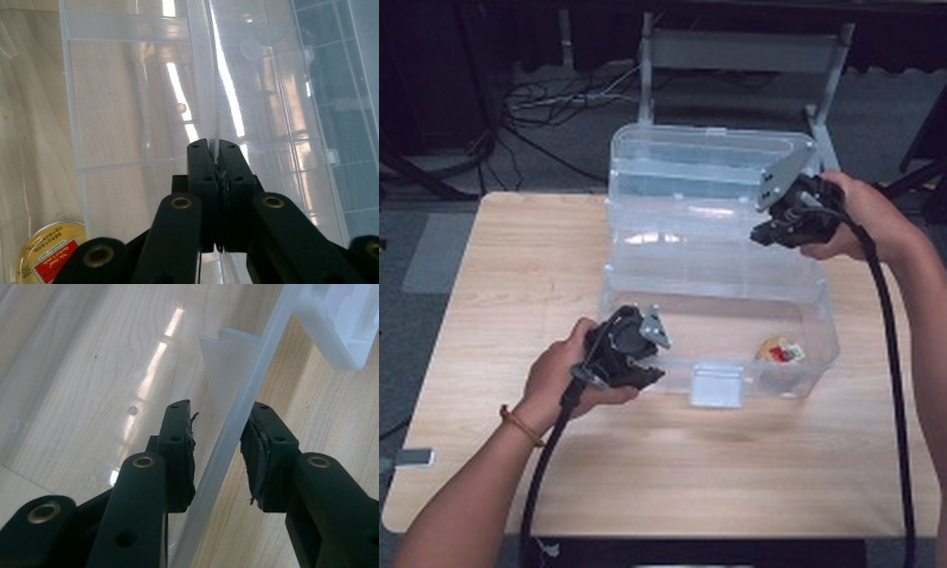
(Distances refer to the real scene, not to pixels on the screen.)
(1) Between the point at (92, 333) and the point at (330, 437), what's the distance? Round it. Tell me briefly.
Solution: 18 cm
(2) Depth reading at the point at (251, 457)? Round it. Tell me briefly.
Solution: Maybe 9 cm.
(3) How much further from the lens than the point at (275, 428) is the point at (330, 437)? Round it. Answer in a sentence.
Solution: That's about 7 cm.
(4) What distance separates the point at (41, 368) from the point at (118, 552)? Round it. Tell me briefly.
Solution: Close to 19 cm.
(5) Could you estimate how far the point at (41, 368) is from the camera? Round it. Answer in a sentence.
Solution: That's 19 cm.
